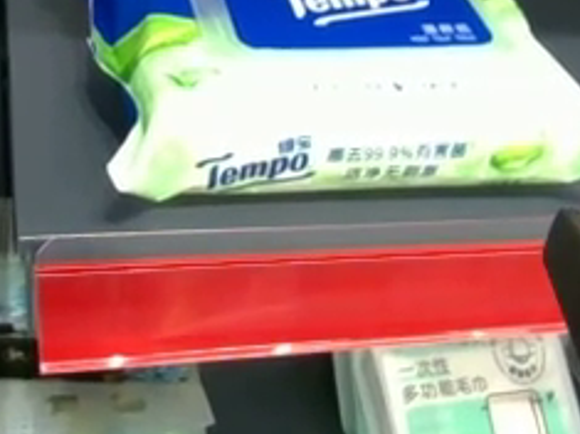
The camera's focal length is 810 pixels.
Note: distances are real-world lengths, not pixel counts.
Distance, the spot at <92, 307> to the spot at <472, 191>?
15.6 centimetres
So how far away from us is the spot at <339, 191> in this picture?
31.6 centimetres
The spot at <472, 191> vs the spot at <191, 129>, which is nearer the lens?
the spot at <191, 129>
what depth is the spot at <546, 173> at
33.1 centimetres
